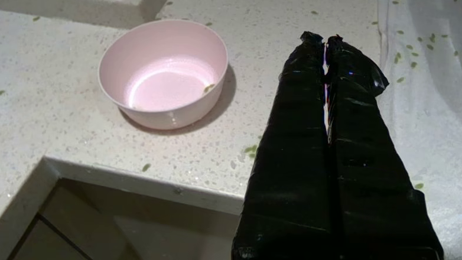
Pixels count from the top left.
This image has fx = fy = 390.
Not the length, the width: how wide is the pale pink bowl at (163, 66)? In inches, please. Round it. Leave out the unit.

5

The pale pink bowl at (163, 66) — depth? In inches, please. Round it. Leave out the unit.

16

